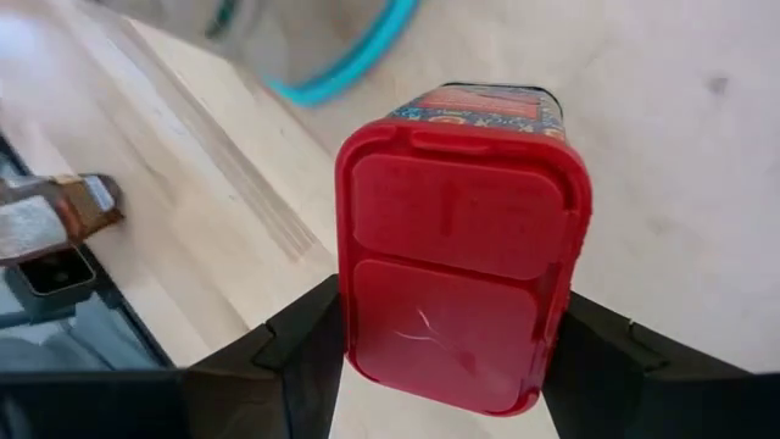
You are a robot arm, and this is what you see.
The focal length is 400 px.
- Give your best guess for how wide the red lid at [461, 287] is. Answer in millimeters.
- The red lid at [461, 287]: about 47 mm.
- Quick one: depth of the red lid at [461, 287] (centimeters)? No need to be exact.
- About 8 cm from the camera.
